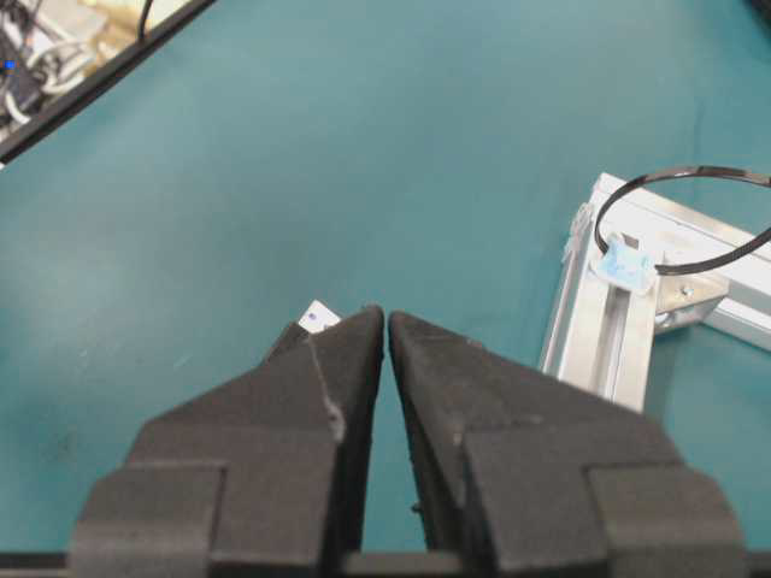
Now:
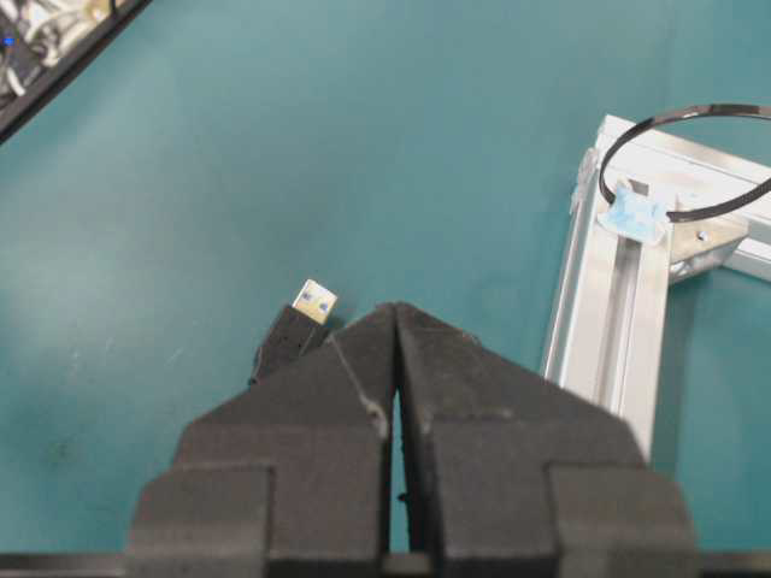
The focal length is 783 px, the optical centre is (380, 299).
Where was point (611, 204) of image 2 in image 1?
[604, 253]
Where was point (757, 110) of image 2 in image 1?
[744, 173]
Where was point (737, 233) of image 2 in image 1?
[718, 291]
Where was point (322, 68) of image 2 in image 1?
[336, 108]
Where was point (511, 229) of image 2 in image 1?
[506, 272]
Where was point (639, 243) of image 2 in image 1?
[628, 292]
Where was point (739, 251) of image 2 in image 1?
[718, 309]
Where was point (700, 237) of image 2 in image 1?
[684, 292]
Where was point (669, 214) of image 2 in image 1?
[657, 267]
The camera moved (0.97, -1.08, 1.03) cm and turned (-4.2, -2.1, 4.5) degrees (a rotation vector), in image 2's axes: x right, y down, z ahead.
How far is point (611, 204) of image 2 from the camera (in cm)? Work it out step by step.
In image 1: (604, 253)
Lens distortion: small
With the camera's turn undone = (604, 253) rotated by (4.2, 2.1, -4.5) degrees = (631, 175)
Disparity in y = 175 - 204 = -29 px
Pixels from centre = 175 - 299 = -124 px
Depth = (focal length * move down - pixels from centre * move ahead) / disparity = (783 * (-1.08) - (-124) * 1.03) / (-29) = (-845.64 - (-127.72)) / (-29) = -717.92 / (-29) = 24.8 cm
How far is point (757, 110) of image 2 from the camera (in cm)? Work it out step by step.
In image 1: (744, 173)
Lens distortion: small
With the camera's turn undone = (744, 173) rotated by (4.2, 2.1, -4.5) degrees = (772, 80)
Disparity in y = 80 - 110 = -30 px
Pixels from centre = 80 - 299 = -219 px
Depth = (focal length * move down - pixels from centre * move ahead) / disparity = (783 * (-1.08) - (-219) * 1.03) / (-30) = (-845.64 - (-225.57)) / (-30) = -620.07 / (-30) = 20.7 cm
